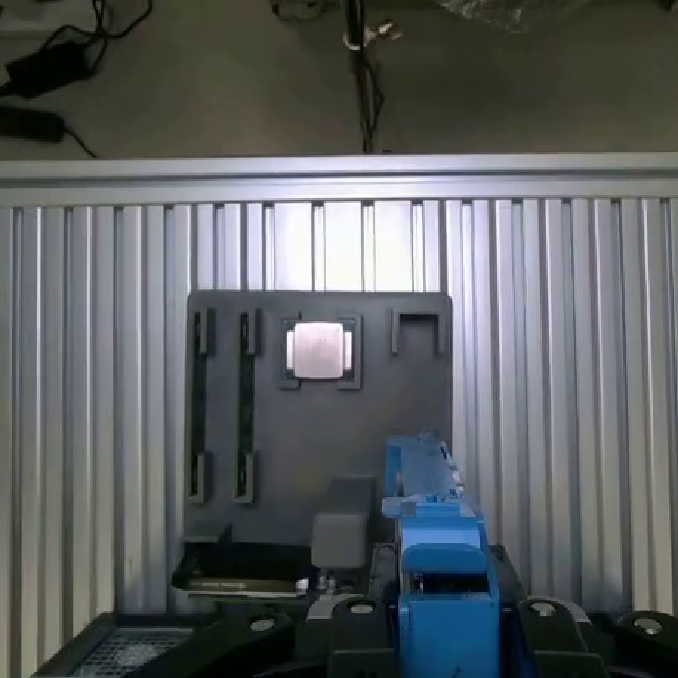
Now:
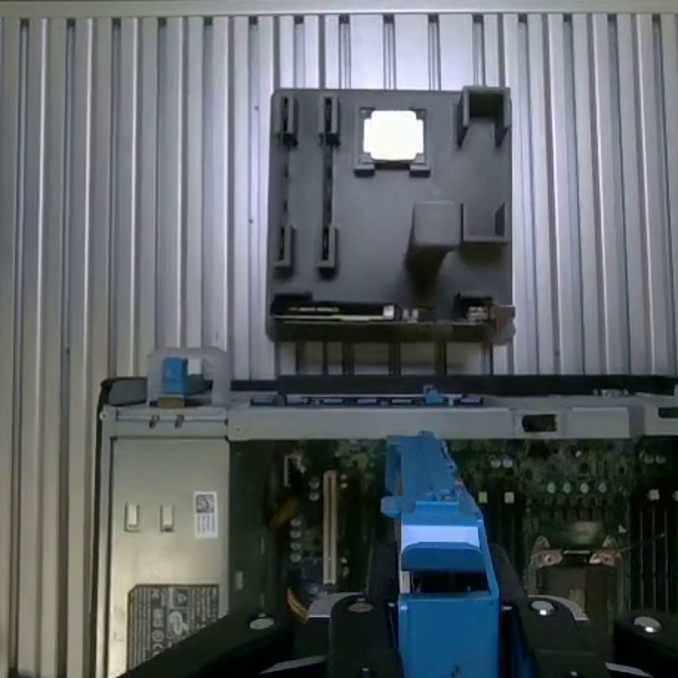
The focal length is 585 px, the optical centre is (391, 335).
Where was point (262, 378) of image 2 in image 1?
[179, 610]
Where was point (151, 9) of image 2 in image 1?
[57, 198]
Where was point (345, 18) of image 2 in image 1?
[269, 205]
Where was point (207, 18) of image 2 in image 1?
[118, 207]
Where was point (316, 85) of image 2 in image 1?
[237, 281]
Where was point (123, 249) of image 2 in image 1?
[27, 468]
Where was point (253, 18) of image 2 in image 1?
[169, 207]
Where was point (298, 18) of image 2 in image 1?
[218, 206]
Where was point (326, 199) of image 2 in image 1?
[244, 422]
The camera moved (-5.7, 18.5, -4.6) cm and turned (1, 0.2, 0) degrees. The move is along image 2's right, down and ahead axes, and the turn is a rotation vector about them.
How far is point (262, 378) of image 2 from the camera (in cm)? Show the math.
Match in image 1: (179, 610)
Lens distortion: small
With the camera's turn undone = (179, 610) rotated by (-1, -0.2, 0) degrees = (175, 623)
Shift in y = 623 − 378 = 245 px
Pixels from centre = 623 − 335 = 288 px
Depth = (focal length × move down − pixels from centre × move ahead) / shift = (585 × 18.5 − 288 × (-4.6)) / 245 = (10822.5 − (-1324.8)) / 245 = 12147.3 / 245 = 49.6 cm
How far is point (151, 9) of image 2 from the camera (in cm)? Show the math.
Match in image 1: (57, 198)
Lens distortion: small
With the camera's turn undone = (57, 198) rotated by (-1, -0.2, 0) degrees = (56, 208)
Shift in y = 208 − 9 = 199 px
Pixels from centre = 208 − 335 = -127 px
Depth = (focal length × move down − pixels from centre × move ahead) / shift = (585 × 18.5 − (-127) × (-4.6)) / 199 = (10822.5 − 584.2) / 199 = 10238.3 / 199 = 51.4 cm
